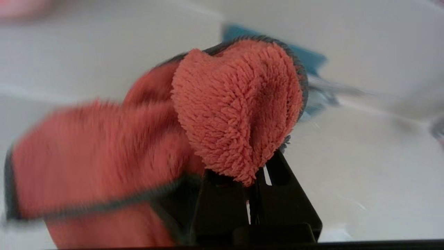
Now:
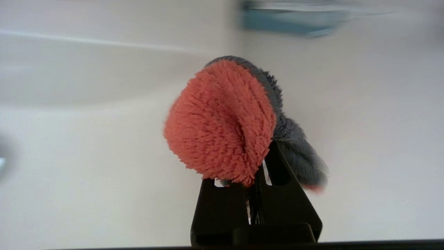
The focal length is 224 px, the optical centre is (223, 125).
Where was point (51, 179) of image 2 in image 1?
out of view
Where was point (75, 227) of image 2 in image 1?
out of view
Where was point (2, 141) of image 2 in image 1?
out of view
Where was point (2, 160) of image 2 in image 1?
out of view
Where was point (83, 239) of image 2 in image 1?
out of view
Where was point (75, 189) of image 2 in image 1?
out of view
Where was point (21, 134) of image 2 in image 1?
out of view
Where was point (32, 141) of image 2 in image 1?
out of view
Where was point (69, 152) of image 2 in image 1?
out of view
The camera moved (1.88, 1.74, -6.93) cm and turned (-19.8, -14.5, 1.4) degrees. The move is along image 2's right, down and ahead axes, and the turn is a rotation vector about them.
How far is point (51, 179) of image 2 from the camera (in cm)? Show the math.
Match in image 1: out of view, so can't triangulate
Depth ≈ 27.5 cm
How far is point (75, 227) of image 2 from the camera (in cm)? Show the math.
Match in image 1: out of view, so can't triangulate
Depth ≈ 26.7 cm
